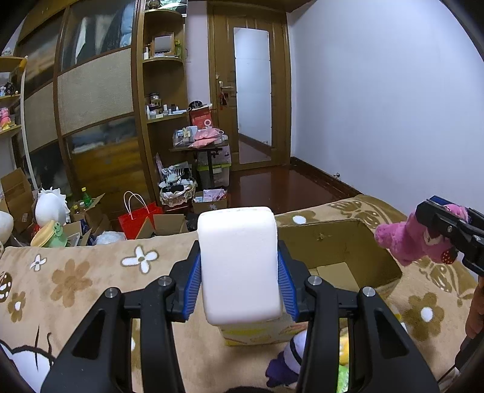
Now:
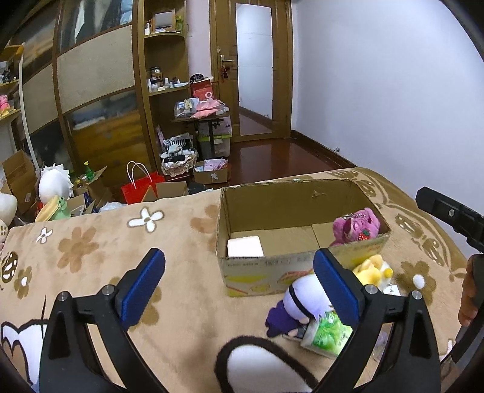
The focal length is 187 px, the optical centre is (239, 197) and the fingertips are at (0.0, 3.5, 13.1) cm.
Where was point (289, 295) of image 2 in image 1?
[289, 350]
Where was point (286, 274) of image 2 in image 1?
[288, 328]
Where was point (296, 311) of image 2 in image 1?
[297, 366]
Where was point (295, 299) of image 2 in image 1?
[295, 355]
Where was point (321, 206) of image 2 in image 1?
[325, 248]
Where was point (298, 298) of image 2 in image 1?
[299, 354]
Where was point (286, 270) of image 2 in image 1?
[288, 324]
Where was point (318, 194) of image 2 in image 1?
[323, 236]
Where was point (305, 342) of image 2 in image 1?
out of view
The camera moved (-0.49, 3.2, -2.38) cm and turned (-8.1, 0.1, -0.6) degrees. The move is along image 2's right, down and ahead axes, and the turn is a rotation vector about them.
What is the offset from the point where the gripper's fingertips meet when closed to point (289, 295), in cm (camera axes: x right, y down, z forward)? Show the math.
In image 1: (289, 350)
Lens distortion: too large to triangulate
Estimated depth ≈ 19.8 cm
Right of the camera ≈ 6.0 cm
Down from the camera ≈ 11.9 cm
Offset = (right, down, depth) - fingertips = (6.0, 11.9, 19.8) - (0.0, 3.5, 13.1) = (6.0, 8.4, 6.7) cm
Would the fingertips close on that exact spot? no
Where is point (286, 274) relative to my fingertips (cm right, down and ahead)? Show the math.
In image 1: (288, 328)
Lens distortion: too large to triangulate
Estimated depth ≈ 22.0 cm
Right of the camera ≈ 6.0 cm
Down from the camera ≈ 10.0 cm
Offset = (right, down, depth) - fingertips = (6.0, 10.0, 22.0) - (0.0, 3.5, 13.1) = (6.0, 6.5, 8.9) cm
Would the fingertips close on that exact spot? no
